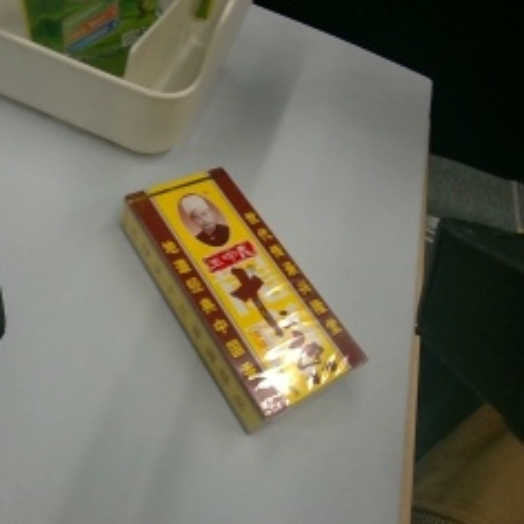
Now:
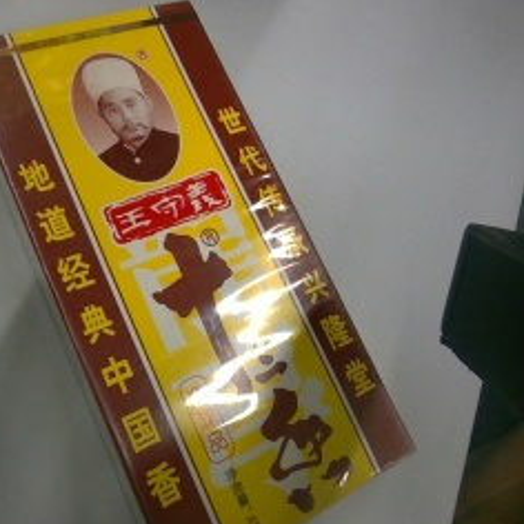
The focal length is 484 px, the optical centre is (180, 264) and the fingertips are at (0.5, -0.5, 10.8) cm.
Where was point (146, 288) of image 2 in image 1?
[226, 290]
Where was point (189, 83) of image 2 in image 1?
[229, 203]
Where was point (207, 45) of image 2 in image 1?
[234, 186]
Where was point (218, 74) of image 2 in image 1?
[241, 198]
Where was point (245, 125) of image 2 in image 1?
[258, 219]
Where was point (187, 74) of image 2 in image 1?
[227, 199]
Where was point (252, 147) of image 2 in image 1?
[263, 228]
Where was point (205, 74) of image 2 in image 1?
[235, 198]
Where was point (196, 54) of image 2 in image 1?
[230, 190]
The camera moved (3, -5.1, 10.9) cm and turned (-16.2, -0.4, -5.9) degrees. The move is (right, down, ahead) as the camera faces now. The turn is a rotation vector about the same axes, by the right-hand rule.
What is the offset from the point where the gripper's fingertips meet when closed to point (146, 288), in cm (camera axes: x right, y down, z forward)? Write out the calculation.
Match in image 1: (226, 290)
Lens distortion: small
Without the rotation = (226, 290) rotated by (16.2, 0.4, 5.9) degrees = (235, 156)
Disparity in y = 156 - 288 = -132 px
Pixels from centre = 156 - 264 = -108 px
Depth = (focal length * move down - pixels from centre * move ahead) / disparity = (484 * (-5.1) - (-108) * 10.9) / (-132) = (-2468.4 - (-1177.2)) / (-132) = -1291.2 / (-132) = 9.8 cm
Right of the camera = (x - centre x) * depth / focal length = (146 - 180) * 9.8 / 484 = -0.7 cm
Down from the camera = (y - centre y) * depth / focal length = (288 - 264) * 9.8 / 484 = 0.5 cm
Offset = (right, down, depth) - fingertips = (-0.7, 0.5, 9.8) - (0.5, -0.5, 10.8) = (-1.2, 1.0, -1.0) cm
Between the fingers? yes
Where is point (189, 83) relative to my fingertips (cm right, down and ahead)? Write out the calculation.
Match in image 1: (229, 203)
Lens distortion: small
Without the rotation = (229, 203) rotated by (16.2, 0.4, 5.9) degrees = (250, 61)
Disparity in x = 250 - 189 = 61 px
Pixels from centre = 250 - 180 = 70 px
Depth = (focal length * move right - pixels from centre * move ahead) / disparity = (484 * 3 - 70 * 10.9) / 61 = (1452 - 763) / 61 = 689 / 61 = 11.3 cm
Right of the camera = (x - centre x) * depth / focal length = (189 - 180) * 11.3 / 484 = 0.2 cm
Down from the camera = (y - centre y) * depth / focal length = (83 - 264) * 11.3 / 484 = -4.2 cm
Offset = (right, down, depth) - fingertips = (0.2, -4.2, 11.3) - (0.5, -0.5, 10.8) = (-0.3, -3.7, 0.5) cm
Between the fingers? no
